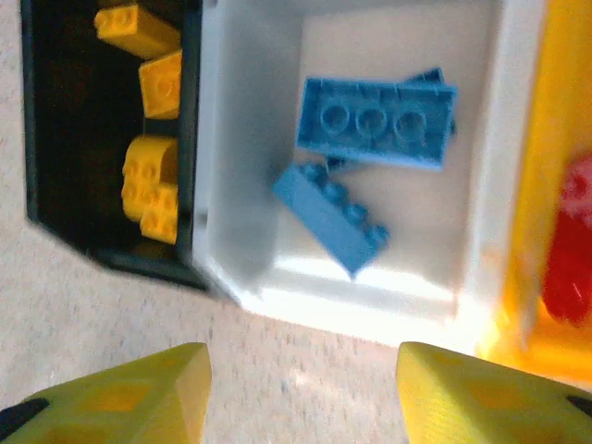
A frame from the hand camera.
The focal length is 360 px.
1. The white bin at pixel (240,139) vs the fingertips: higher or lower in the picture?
The white bin at pixel (240,139) is higher in the picture.
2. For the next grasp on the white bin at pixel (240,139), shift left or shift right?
Hmm, left.
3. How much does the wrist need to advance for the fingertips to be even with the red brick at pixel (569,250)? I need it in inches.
Roughly 2.2 inches ahead of the tips.
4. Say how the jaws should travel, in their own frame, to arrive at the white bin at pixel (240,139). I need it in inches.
The gripper should go 1.1 inches left, 1.4 inches up and 3.9 inches forward.
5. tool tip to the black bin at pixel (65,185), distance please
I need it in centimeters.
Roughly 19.8 centimeters.
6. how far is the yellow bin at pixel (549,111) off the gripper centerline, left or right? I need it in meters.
Roughly 0.071 meters right.
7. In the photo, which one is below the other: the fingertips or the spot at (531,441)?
In the photo, the spot at (531,441) is below the fingertips.
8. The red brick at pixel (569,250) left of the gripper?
no
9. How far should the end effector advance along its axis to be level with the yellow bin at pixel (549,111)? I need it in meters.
0.040 meters forward.
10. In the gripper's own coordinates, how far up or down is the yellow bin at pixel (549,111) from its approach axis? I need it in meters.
You'd move 0.056 meters up.
